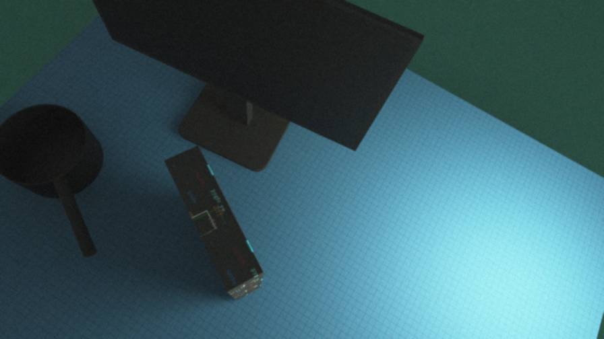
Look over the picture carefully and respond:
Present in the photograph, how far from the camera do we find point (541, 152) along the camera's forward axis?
0.98 metres

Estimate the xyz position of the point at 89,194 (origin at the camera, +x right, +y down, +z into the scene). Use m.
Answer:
(-0.444, 0.053, 0.819)

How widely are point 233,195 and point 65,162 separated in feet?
1.19

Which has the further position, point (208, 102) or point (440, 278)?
point (208, 102)

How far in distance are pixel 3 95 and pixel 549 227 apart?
6.828 feet

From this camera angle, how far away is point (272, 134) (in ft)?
2.96

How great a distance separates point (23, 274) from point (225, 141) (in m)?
0.47

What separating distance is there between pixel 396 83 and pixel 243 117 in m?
0.42

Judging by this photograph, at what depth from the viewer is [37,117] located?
0.80 meters

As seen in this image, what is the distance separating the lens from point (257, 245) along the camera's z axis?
0.82m

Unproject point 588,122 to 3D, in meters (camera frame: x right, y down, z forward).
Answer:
(1.464, -0.239, 2.003)

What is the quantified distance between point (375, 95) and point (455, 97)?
51.5 centimetres

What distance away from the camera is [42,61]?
1779mm

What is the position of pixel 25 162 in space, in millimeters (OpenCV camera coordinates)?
(-579, -15, 823)

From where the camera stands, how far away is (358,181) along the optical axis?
0.90 m

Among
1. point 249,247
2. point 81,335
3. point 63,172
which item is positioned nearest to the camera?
point 249,247

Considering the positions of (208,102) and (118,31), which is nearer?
(118,31)

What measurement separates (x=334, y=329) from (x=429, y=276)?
23.6 centimetres

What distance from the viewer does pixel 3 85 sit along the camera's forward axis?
1.72 metres

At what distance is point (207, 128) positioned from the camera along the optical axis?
89.1 centimetres

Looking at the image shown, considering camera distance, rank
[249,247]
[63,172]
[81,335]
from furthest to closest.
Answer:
[63,172] → [81,335] → [249,247]

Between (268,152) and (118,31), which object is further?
(268,152)

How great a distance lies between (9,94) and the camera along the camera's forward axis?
1706mm
